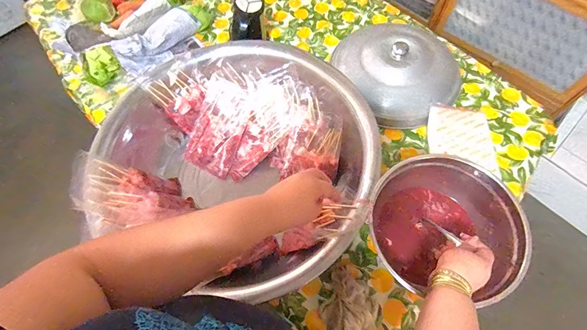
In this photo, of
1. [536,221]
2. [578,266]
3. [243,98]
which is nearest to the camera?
[243,98]

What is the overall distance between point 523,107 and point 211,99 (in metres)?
0.802

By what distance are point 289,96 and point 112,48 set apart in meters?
0.529

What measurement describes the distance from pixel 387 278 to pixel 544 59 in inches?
38.29

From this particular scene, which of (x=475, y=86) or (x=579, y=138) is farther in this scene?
(x=579, y=138)

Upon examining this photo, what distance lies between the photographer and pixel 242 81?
0.756 m

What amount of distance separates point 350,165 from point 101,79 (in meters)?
0.749

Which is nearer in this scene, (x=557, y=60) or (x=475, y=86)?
(x=475, y=86)

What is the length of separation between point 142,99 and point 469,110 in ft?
2.705

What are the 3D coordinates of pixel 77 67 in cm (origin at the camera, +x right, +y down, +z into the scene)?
(-65.2, -29.5, 91.1)

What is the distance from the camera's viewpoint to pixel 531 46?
3.435 ft

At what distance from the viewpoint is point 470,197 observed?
64.5 cm

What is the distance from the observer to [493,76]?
0.833 metres

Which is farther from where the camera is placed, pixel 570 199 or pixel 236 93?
pixel 570 199

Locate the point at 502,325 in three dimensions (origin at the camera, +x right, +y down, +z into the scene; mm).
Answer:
(895, 687, 1290)

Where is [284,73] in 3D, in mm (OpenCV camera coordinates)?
(-22, -228, 751)

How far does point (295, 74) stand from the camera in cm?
74.5

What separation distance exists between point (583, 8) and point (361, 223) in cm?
97.9

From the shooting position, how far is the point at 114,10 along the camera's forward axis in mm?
967

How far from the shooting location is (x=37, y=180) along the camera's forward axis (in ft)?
5.347

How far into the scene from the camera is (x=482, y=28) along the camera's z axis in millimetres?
1117

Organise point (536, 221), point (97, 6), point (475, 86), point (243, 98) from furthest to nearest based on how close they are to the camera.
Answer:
point (536, 221), point (97, 6), point (475, 86), point (243, 98)

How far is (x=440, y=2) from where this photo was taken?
115.8 centimetres
